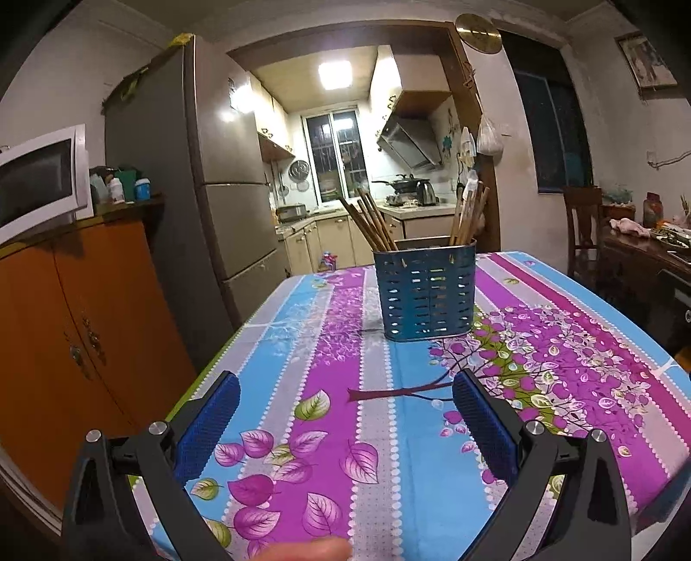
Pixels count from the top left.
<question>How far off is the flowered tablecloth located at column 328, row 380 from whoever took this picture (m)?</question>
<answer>0.347 m</answer>
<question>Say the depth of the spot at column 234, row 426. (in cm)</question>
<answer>28.1 cm</answer>
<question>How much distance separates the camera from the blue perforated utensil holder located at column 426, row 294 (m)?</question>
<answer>0.367 m</answer>
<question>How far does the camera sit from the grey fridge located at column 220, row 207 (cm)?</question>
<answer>85.6 cm</answer>
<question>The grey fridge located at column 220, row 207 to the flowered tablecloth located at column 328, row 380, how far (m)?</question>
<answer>0.793 m</answer>
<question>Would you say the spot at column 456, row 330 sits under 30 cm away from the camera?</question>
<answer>No</answer>
